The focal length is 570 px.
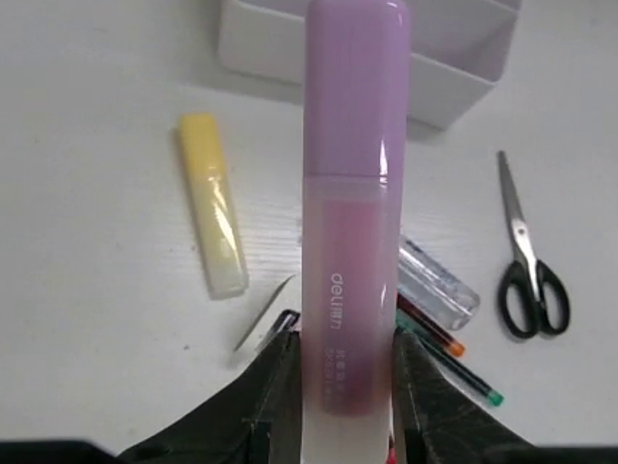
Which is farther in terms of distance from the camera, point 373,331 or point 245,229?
point 245,229

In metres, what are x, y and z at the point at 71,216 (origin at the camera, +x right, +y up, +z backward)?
(-0.139, 0.008, -0.354)

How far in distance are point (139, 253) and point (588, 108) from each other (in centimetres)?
41.5

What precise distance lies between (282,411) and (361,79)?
0.245ft

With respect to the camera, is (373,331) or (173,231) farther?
(173,231)

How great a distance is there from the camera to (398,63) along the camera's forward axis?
130 mm

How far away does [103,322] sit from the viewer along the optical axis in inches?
13.39

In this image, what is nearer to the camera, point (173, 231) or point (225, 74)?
point (173, 231)

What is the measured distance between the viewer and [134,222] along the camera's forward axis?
364 millimetres

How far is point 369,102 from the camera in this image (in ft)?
0.427

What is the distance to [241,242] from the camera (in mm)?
378

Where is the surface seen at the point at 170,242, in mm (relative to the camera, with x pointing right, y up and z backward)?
(-85, -8, -366)

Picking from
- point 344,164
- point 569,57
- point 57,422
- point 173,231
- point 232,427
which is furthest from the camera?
point 569,57

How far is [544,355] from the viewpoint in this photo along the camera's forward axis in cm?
41.7

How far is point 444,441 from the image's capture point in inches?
2.87

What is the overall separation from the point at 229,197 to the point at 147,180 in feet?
0.170

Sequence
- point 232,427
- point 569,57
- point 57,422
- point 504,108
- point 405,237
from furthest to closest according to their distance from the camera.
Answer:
point 569,57 > point 504,108 > point 405,237 > point 57,422 > point 232,427

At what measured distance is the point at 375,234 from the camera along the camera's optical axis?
134mm

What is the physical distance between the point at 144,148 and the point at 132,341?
12.3 cm

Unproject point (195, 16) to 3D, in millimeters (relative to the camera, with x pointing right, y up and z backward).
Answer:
(-78, 150, -422)

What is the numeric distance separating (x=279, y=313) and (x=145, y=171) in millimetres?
125

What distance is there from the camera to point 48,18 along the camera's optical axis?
0.391 m

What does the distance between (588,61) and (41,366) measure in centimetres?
52.3
